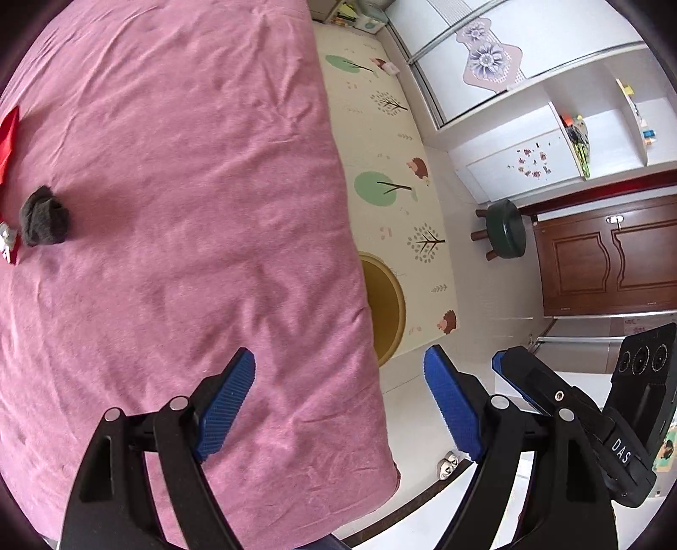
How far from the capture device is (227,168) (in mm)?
243

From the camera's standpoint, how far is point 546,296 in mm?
1943

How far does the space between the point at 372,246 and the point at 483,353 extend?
1.00 meters

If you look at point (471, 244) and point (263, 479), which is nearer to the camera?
point (263, 479)

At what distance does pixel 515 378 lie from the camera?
0.11 meters

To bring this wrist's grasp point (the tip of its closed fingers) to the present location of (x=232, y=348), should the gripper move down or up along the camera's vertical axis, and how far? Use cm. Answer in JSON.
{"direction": "down", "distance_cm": 2.9}

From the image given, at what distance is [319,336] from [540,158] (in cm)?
138.6

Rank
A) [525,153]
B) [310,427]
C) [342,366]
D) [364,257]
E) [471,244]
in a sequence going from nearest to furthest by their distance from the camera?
[310,427]
[342,366]
[364,257]
[525,153]
[471,244]

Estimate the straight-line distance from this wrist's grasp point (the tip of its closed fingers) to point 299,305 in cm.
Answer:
15.0

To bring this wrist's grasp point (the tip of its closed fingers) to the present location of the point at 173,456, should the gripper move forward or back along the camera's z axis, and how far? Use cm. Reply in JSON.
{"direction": "back", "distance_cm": 8.0}

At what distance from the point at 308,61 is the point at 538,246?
2571mm

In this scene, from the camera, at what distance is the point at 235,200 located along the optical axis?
0.25 metres

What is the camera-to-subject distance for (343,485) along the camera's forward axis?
0.26 m

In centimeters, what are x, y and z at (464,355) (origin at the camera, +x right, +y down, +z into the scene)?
(67.3, 38.7, 125.0)

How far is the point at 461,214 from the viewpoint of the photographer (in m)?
1.32

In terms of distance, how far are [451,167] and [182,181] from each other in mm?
1500

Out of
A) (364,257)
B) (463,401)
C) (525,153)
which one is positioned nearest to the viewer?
(463,401)

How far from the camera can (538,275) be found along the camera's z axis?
76.03 inches

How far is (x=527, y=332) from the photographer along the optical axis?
172.8 centimetres

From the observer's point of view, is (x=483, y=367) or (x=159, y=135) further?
(x=483, y=367)

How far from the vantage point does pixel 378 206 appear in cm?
101.3

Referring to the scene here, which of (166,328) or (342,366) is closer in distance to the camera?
(166,328)

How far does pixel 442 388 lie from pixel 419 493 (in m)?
1.54

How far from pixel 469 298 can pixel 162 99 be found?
57.36 inches

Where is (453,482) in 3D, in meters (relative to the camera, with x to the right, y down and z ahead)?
(0.663, 1.160, 1.070)

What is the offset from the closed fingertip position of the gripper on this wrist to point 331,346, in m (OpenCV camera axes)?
(-0.009, 0.036, 0.156)

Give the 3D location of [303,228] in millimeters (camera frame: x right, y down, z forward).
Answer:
(-40, -61, 285)
